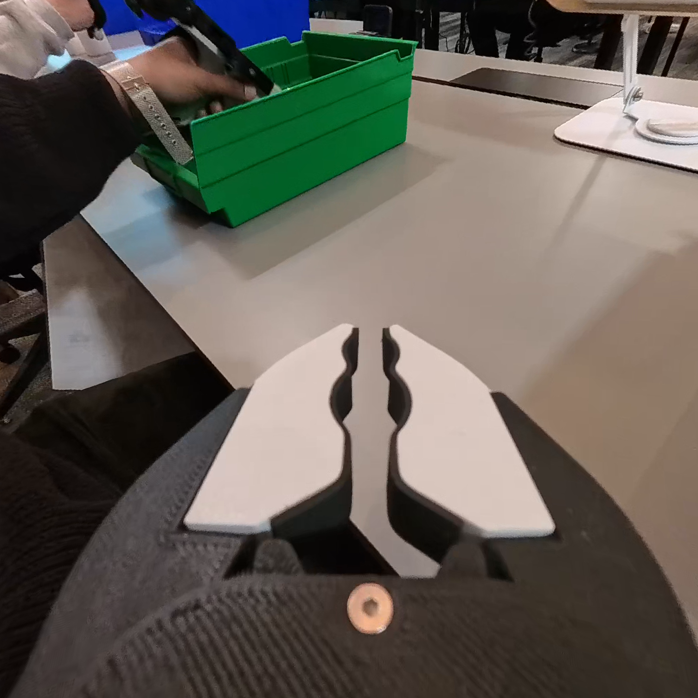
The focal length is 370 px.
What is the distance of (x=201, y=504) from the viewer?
0.228 ft

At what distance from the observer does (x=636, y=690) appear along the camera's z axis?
4.1 cm

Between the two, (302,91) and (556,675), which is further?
(302,91)

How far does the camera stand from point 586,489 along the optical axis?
0.07 metres

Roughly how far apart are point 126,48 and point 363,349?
123.3 cm

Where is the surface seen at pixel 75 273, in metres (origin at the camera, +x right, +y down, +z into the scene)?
(-0.544, -0.151, 0.790)

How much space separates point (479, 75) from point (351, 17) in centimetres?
213.5

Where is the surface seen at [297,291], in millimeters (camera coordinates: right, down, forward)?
(-41, -48, 315)

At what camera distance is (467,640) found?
0.153ft

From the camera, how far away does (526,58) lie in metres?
1.57

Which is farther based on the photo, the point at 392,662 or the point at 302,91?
the point at 302,91

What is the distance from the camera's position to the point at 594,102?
0.50 metres

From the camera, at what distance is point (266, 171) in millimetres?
378

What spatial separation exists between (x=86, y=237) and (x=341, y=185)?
621mm

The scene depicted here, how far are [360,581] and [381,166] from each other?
473mm

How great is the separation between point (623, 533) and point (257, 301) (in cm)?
28.8

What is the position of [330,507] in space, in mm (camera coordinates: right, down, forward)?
(-3, 30, 71)

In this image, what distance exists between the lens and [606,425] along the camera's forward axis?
0.20 metres

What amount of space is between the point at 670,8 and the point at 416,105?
0.33 meters

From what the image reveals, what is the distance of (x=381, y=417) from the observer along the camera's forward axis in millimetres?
224
